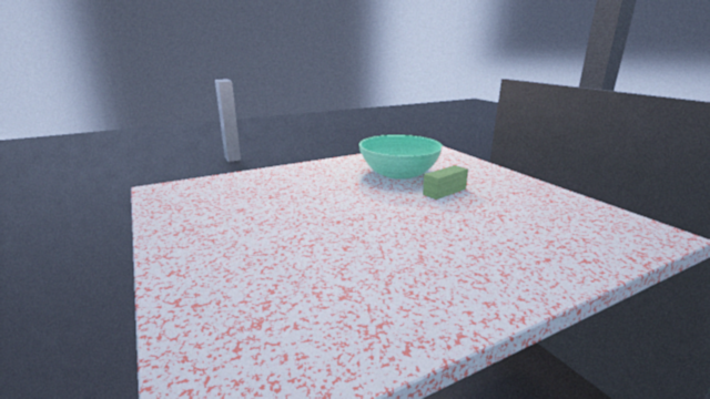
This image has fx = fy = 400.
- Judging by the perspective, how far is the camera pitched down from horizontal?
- 22 deg
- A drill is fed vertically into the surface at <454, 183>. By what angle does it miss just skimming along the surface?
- 0 deg
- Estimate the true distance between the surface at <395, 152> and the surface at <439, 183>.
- 254 millimetres
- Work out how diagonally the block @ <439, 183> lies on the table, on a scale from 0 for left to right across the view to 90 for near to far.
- 39 deg
